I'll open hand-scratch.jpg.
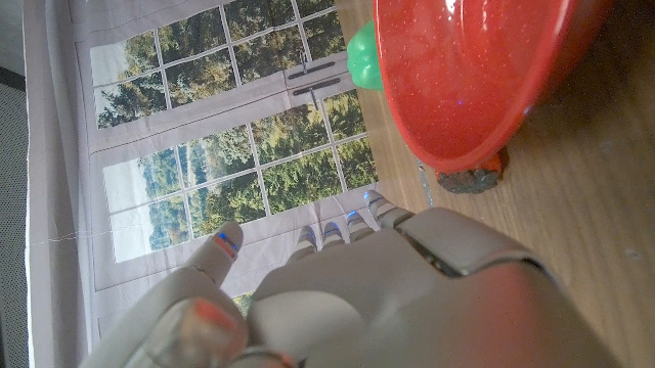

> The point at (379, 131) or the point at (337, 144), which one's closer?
point at (379, 131)
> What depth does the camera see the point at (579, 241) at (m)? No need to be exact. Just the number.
0.12
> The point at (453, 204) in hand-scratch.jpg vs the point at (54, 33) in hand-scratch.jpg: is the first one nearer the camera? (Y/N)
Y
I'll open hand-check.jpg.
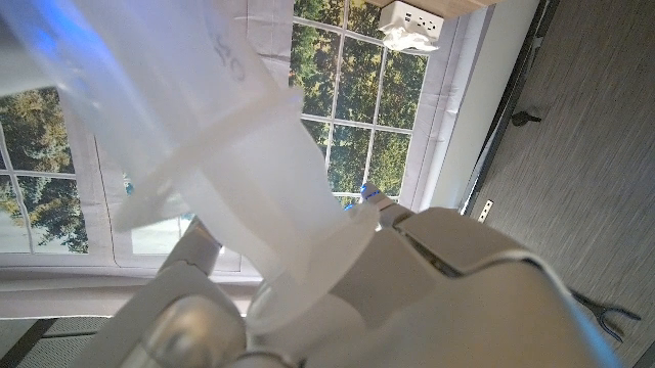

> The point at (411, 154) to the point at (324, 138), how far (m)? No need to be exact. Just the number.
0.28
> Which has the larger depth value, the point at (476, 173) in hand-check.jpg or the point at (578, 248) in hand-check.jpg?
point at (476, 173) in hand-check.jpg
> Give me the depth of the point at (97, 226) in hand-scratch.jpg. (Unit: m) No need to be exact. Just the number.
0.57
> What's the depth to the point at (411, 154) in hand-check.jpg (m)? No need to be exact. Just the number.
0.71
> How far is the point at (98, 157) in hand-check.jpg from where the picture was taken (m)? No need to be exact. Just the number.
0.54
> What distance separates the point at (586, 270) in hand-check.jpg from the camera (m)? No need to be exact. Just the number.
1.10
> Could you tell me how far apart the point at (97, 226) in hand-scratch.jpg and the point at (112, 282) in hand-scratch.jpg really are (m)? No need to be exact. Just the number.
0.14
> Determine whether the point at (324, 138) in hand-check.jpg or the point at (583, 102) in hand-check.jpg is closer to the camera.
point at (324, 138) in hand-check.jpg
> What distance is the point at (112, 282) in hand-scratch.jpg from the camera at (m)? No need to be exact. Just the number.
0.55
